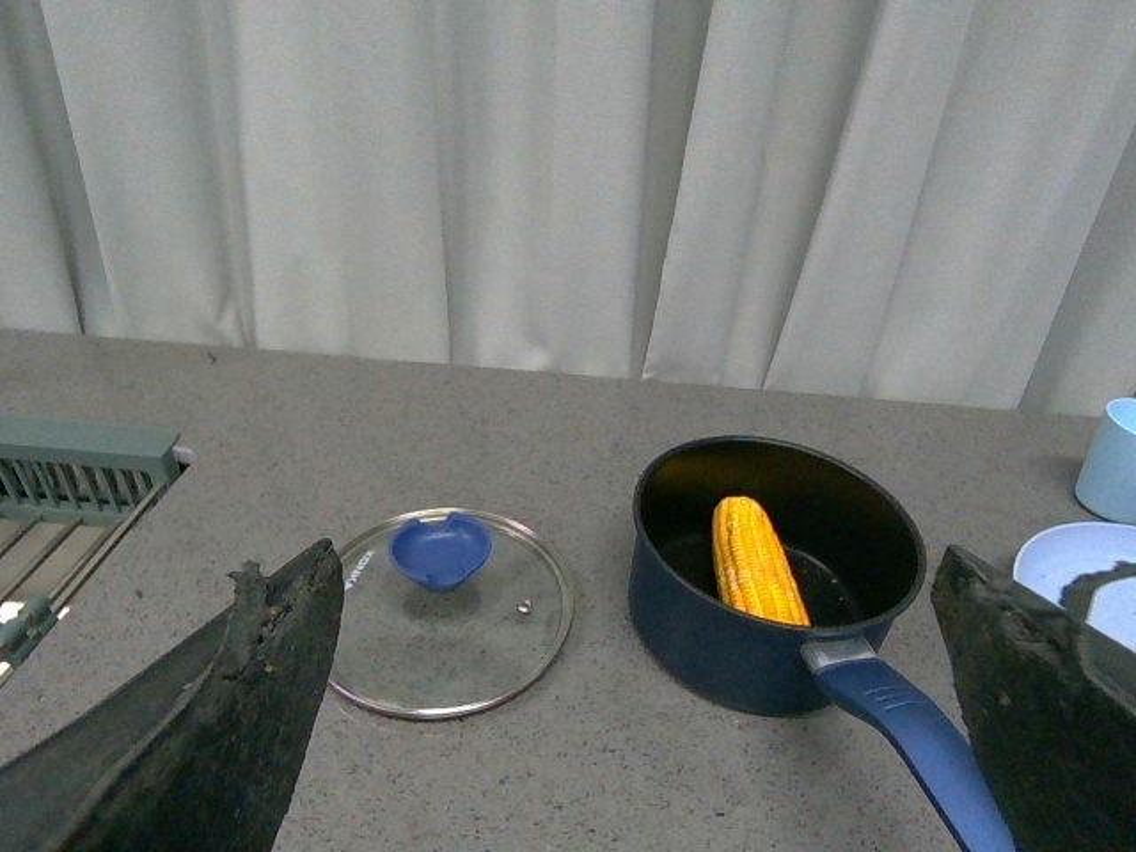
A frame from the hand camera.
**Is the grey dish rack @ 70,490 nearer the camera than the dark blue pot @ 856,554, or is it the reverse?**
Comparing the grey dish rack @ 70,490 with the dark blue pot @ 856,554, the nearer to the camera is the dark blue pot.

